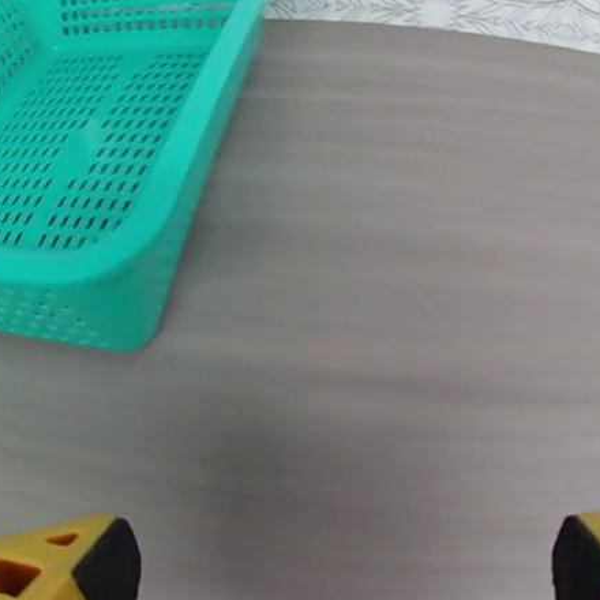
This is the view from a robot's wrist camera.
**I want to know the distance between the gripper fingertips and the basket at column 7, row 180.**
The distance from the fingertips to the basket at column 7, row 180 is 342 millimeters.

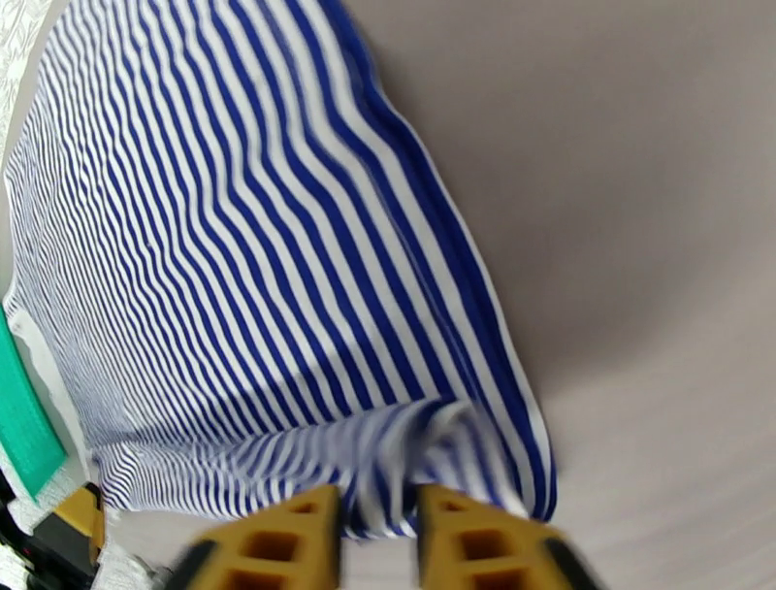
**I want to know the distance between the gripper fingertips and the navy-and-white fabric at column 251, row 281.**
The distance from the fingertips to the navy-and-white fabric at column 251, row 281 is 84 millimeters.

